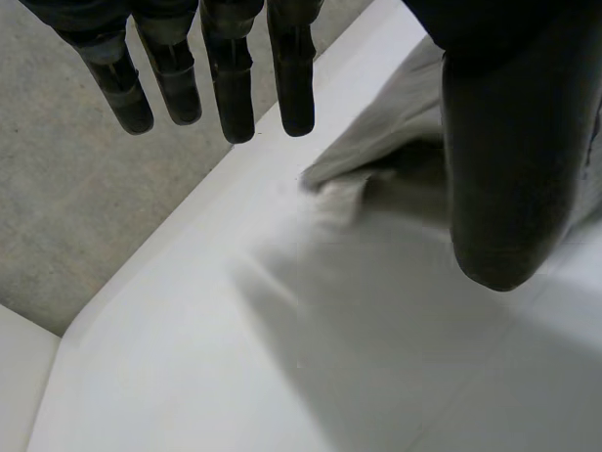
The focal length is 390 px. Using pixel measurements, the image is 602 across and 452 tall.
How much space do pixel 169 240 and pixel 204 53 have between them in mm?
285

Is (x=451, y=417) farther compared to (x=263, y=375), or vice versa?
(x=263, y=375)

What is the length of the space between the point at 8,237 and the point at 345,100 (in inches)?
19.07

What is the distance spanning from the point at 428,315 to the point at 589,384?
0.055 metres

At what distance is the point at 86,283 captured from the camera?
1.872ft

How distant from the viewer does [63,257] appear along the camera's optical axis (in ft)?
1.805

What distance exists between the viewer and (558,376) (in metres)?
0.107

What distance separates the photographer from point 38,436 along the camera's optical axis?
0.354m

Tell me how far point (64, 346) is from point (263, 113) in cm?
44.6

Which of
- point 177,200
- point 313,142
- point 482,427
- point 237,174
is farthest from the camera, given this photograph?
point 177,200

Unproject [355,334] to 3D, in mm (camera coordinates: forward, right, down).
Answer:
(169, 24, 48)

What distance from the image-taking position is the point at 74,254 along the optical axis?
1.822 feet

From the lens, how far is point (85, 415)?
31.7 centimetres

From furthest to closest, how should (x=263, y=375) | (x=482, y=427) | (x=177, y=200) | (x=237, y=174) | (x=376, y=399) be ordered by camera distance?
(x=177, y=200)
(x=237, y=174)
(x=263, y=375)
(x=376, y=399)
(x=482, y=427)

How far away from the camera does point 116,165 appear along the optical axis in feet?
1.817

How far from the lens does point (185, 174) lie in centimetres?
59.6

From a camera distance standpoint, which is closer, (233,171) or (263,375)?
(263,375)

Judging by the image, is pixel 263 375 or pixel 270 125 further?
pixel 270 125

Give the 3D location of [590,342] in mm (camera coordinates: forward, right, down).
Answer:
(107, 81, 33)

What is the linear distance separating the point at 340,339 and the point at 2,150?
54.1cm

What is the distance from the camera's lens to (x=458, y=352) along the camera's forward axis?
0.425ft

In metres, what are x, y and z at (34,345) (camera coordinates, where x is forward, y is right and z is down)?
(0.493, -0.349, 0.157)
